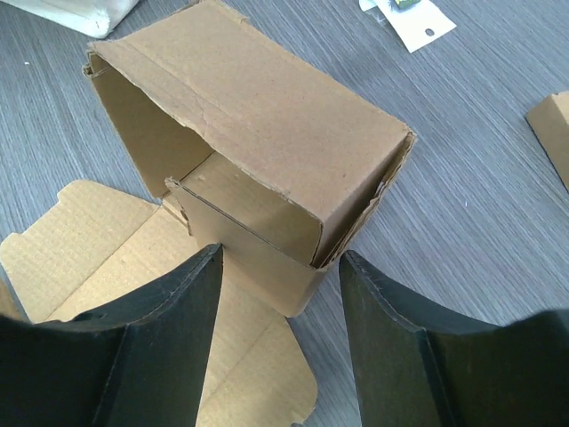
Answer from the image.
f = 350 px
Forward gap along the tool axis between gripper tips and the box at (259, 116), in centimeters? 1.7
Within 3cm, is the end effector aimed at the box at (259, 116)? no
